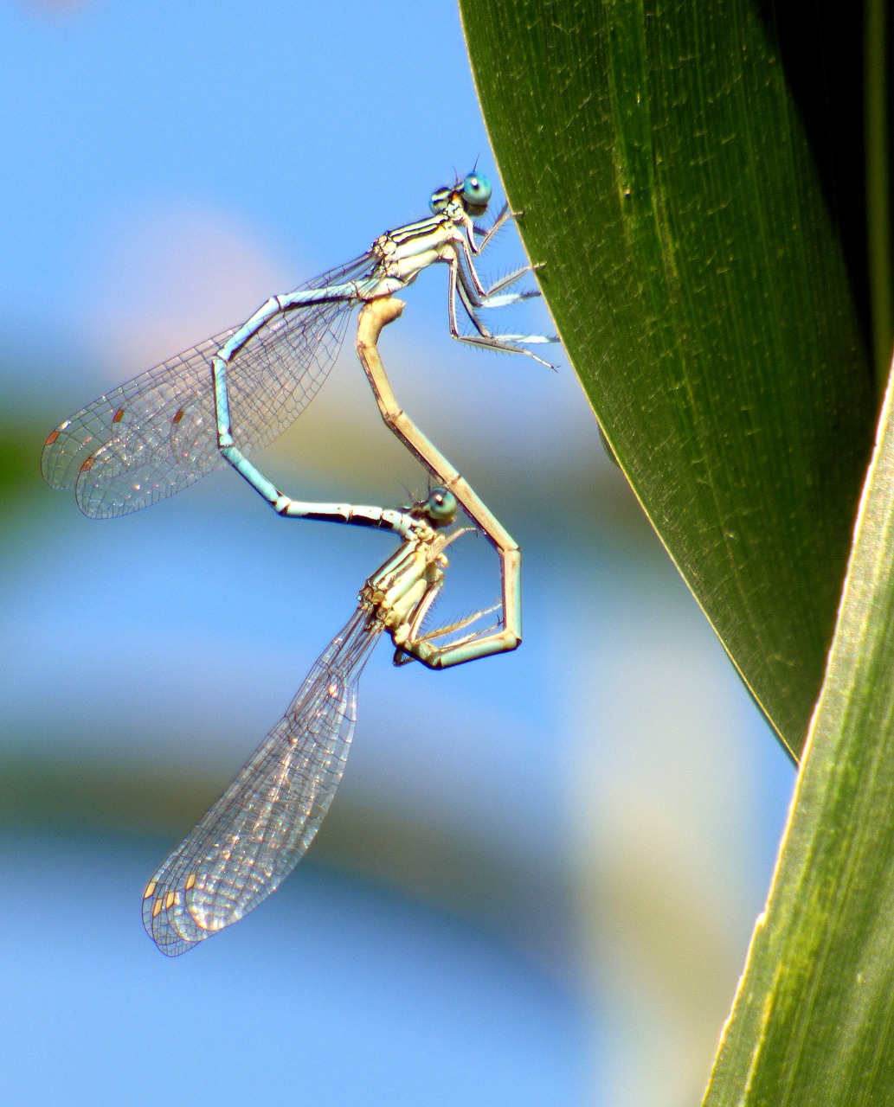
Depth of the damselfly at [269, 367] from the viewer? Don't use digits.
eight centimetres
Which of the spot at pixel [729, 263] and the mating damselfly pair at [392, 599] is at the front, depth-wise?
the spot at pixel [729, 263]
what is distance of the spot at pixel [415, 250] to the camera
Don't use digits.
seven centimetres
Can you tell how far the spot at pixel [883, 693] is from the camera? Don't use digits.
five centimetres
